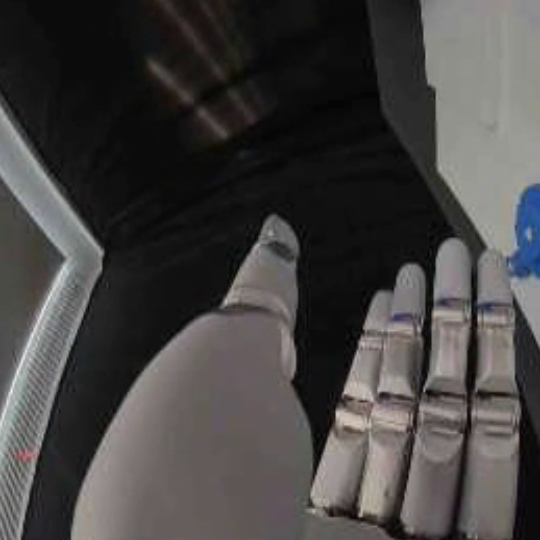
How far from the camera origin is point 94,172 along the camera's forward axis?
1487 mm

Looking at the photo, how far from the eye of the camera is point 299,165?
4.550ft

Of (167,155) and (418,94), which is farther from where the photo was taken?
(167,155)

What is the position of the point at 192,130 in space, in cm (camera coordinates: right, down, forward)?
(-38.1, -56.2, 134.3)

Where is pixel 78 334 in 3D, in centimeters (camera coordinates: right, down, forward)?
(-112.8, 24.5, 142.8)

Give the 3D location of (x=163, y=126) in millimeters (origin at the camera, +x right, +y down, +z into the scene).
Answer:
(-529, -591, 1333)

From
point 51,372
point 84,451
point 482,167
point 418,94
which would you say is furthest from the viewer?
point 51,372

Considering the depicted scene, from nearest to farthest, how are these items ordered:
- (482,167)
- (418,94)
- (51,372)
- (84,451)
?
(482,167), (418,94), (84,451), (51,372)

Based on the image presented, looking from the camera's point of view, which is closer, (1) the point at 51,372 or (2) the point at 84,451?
(2) the point at 84,451

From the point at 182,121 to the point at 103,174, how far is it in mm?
576

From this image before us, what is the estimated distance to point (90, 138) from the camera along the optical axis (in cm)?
137.1

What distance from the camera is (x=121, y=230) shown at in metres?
1.720

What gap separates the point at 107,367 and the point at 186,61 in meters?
1.153

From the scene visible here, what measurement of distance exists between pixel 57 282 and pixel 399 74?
1805mm

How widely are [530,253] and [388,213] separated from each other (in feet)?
2.987

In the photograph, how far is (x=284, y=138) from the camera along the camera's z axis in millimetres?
1332

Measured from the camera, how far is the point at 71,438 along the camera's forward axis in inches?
39.70

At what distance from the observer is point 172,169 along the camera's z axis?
4.825 ft

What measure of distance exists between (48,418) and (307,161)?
170.0cm

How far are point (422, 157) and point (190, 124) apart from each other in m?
1.150

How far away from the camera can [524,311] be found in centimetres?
21.4

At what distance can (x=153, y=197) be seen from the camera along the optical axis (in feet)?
5.167

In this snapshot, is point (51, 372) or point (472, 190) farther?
point (51, 372)
